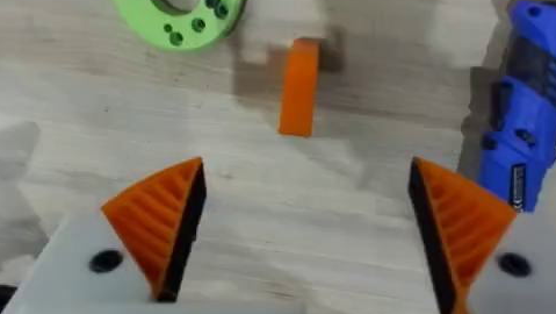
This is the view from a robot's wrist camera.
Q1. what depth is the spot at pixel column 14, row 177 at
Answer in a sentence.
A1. I'd estimate 15 in.

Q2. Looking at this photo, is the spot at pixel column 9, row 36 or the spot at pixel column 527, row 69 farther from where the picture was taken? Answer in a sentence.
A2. The spot at pixel column 9, row 36 is deeper.

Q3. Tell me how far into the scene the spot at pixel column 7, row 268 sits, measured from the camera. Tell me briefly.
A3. Roughly 17 in from the viewpoint.

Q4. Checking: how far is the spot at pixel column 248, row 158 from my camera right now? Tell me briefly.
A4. 14 in from the camera.

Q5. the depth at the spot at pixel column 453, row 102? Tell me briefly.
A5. About 13 in from the camera.

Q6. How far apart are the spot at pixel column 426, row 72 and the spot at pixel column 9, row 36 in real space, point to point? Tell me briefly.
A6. Best guess: 13 in.

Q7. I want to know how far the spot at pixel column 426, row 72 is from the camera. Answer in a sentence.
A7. It's roughly 12 in from the lens.

